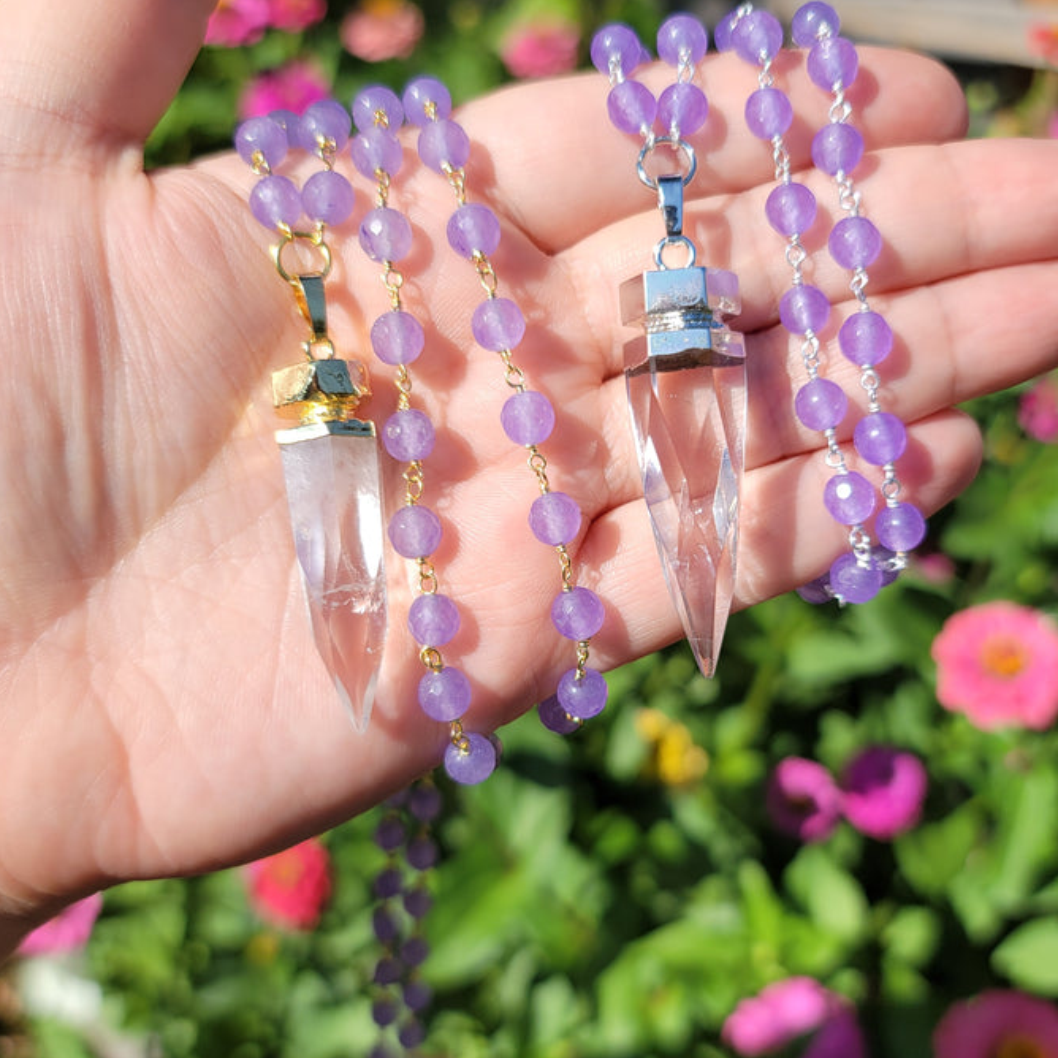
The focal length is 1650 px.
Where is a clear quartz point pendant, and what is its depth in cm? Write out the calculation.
Position in the image: (688, 433)
Edges: (661, 182), (708, 675)
Size in pixels = sqrt((708 - 661)^2 + (675 - 182)^2) = 495 px
Actual size ≈ 6.2 cm
Distance from the camera = focal length * actual size / size in pixels = 1650 * 6.2 / 495 = 20.7 cm
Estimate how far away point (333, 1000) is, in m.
0.291
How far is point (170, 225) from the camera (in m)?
0.212
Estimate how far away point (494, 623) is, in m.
0.214
